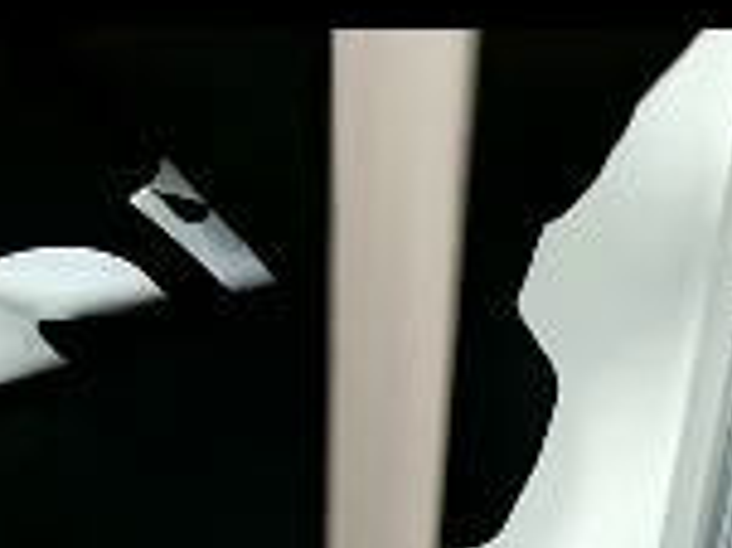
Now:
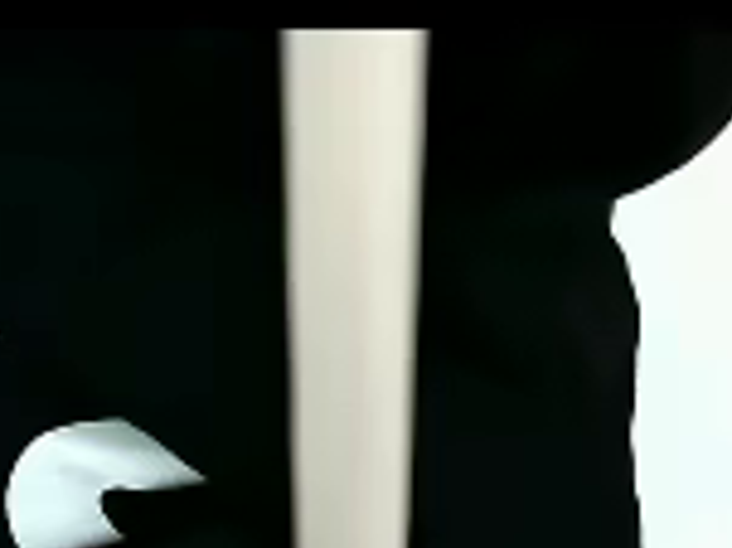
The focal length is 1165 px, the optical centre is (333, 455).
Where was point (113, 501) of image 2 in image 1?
[51, 329]
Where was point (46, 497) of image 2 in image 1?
out of view
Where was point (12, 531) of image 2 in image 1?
out of view
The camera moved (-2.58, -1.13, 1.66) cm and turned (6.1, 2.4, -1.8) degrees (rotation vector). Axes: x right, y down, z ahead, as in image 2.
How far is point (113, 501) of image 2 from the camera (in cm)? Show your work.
In image 1: (51, 329)
Lens distortion: small
With the camera's turn undone = (51, 329) rotated by (-6.1, -2.4, 1.8) degrees = (3, 443)
Shift in x = 3 - 113 = -110 px
Pixels from centre = 3 - 333 = -330 px
Depth = (focal length · move right - pixels from centre · move ahead) / shift = (1165 · (-2.58) - (-330) · 1.66) / (-110) = (-3005.7 - (-547.8)) / (-110) = -2457.9 / (-110) = 22.3 cm
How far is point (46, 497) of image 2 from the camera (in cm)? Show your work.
In image 1: out of view, so can't triangulate
Depth ≈ 22.1 cm
